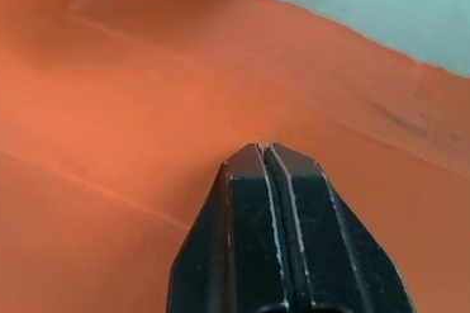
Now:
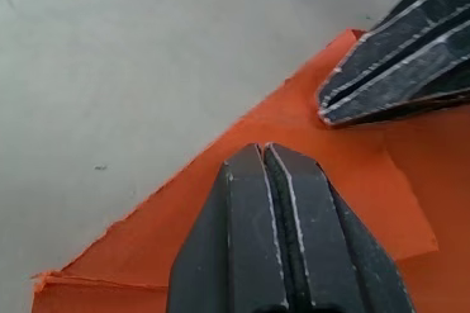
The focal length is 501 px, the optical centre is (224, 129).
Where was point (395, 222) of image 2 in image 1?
hidden
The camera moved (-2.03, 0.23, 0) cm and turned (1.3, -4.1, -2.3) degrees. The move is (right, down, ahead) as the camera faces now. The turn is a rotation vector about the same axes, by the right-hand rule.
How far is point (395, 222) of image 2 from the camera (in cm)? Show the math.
In image 1: hidden, so can't triangulate
Depth by eye ≈ 10.7 cm
